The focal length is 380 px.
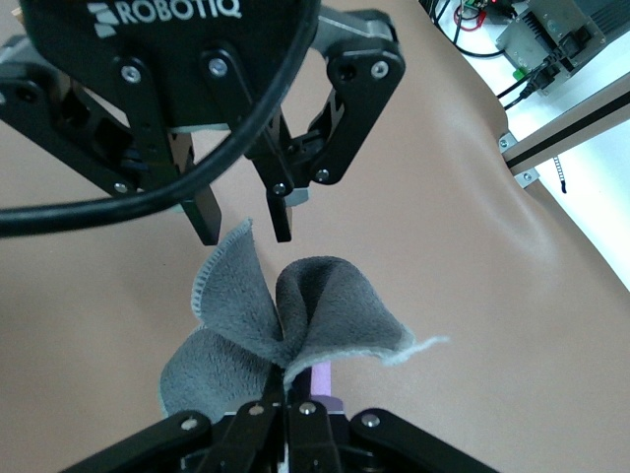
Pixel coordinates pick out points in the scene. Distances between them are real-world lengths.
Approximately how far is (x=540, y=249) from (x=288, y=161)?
50.9cm

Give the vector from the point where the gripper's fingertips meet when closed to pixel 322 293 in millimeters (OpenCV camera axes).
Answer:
(13, -35, 6)

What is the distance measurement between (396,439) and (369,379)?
40.7cm

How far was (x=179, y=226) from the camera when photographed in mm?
489

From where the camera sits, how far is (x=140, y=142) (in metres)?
0.146

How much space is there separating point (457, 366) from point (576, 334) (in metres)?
0.185

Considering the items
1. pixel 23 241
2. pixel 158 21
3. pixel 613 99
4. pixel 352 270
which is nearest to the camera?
pixel 158 21

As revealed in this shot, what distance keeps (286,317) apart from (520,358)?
0.474 m

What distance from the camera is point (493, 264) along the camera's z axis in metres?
0.534

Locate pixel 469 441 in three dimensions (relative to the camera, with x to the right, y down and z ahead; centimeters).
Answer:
(19.6, 26.3, 48.7)

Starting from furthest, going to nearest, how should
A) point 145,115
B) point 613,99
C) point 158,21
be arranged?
point 613,99, point 145,115, point 158,21

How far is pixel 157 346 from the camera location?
46.0cm

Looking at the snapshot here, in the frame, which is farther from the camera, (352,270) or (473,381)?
(473,381)

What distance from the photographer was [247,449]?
0.299ft

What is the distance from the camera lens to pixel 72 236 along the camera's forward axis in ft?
1.550

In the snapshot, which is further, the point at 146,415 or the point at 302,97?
the point at 302,97

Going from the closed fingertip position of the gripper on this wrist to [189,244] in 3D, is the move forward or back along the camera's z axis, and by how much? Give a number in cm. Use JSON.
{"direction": "forward", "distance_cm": 32.3}

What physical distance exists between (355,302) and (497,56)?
0.606m

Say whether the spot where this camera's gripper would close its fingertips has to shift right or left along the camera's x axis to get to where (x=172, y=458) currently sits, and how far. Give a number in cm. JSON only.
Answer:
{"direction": "left", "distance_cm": 2.8}

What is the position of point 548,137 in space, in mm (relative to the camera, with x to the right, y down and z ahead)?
(290, -126, 473)

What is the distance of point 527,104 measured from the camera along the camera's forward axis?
0.590 m

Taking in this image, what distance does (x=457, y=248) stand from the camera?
0.531 meters

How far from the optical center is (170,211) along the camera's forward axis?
1.609 feet

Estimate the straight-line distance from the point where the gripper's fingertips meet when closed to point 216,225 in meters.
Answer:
0.091

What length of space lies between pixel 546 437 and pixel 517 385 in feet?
0.246

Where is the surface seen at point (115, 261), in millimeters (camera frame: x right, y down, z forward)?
(-251, 29, 472)

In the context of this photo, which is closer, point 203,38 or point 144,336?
point 203,38
